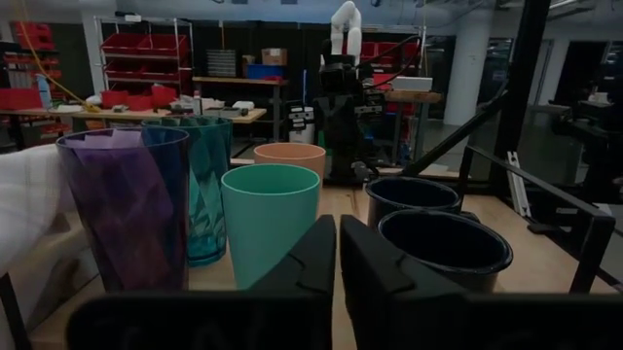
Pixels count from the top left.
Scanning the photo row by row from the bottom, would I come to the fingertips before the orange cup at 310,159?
yes
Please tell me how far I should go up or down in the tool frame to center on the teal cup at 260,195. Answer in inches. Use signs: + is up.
-1.2
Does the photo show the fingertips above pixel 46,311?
yes
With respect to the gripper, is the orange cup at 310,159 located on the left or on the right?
left
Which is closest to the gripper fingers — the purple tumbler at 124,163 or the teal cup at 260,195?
teal cup
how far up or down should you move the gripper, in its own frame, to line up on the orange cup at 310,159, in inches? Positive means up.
-1.4
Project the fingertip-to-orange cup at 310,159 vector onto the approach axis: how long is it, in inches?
8.1
